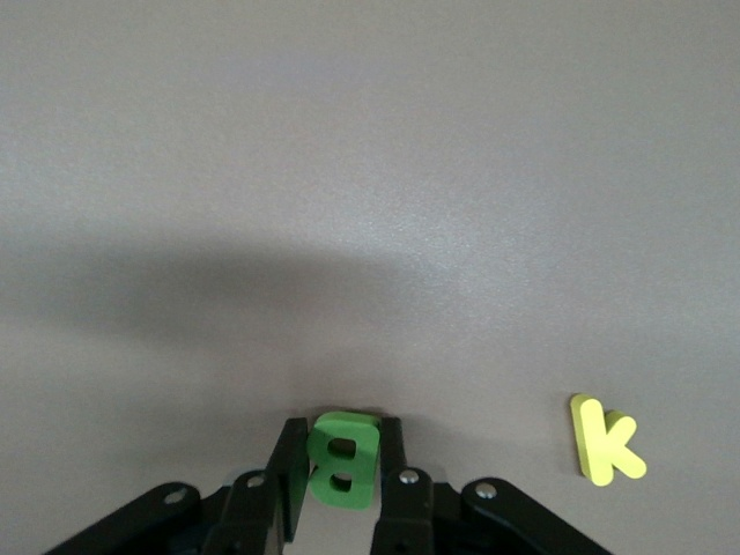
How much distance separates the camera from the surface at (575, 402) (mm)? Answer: 168 mm.
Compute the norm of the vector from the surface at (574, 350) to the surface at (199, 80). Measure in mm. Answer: 171 mm.
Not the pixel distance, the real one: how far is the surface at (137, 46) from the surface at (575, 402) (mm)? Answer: 205 mm.
